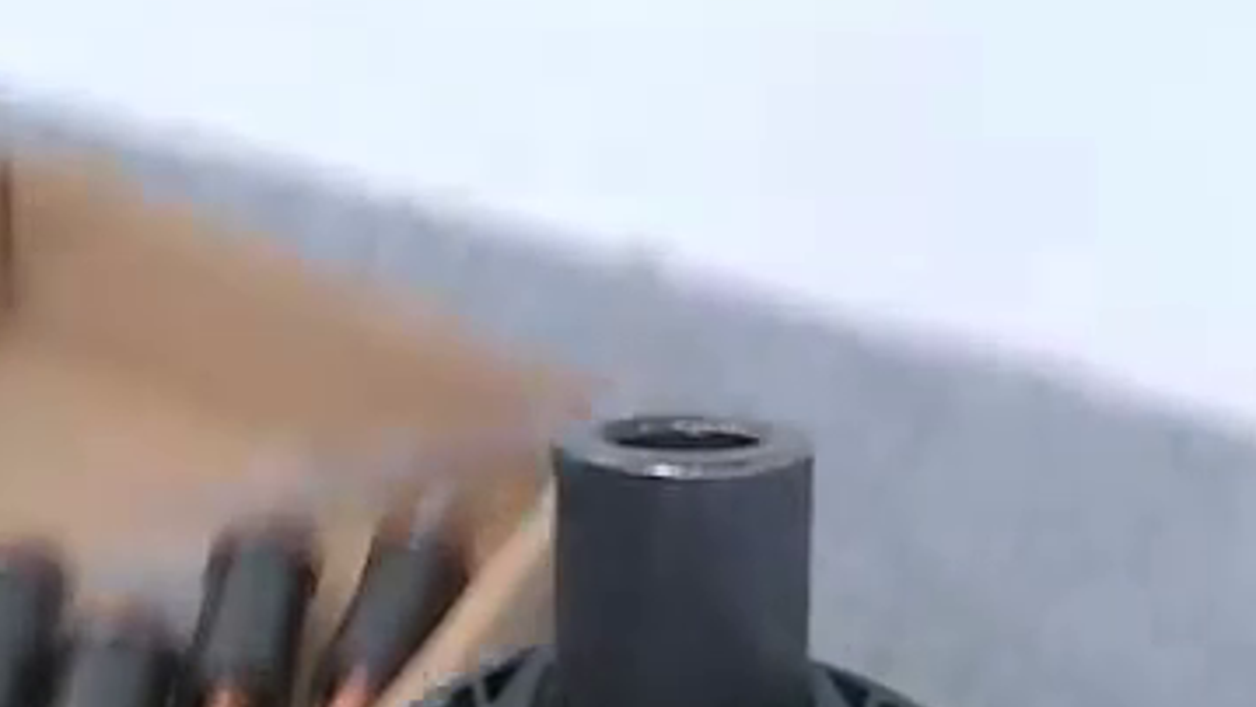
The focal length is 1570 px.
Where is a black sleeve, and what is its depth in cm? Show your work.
Position in the image: (680, 628)
Edges: (558, 680), (813, 680)
Size in the image = 813 - 558 = 255 px
Real size ≈ 1.9 cm
Depth = focal length × real size / size in the image = 1570 × 1.9 / 255 = 11.7 cm
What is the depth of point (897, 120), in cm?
42.7
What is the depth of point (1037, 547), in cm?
37.6
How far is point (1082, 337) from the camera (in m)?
0.458
